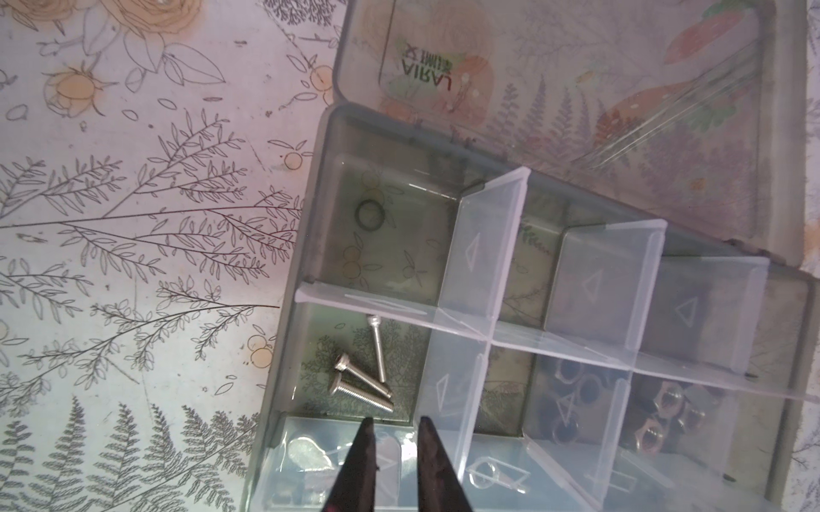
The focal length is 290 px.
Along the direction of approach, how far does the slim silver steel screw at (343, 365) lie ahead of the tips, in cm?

4.5 centimeters.

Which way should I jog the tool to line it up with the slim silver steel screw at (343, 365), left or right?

Left.

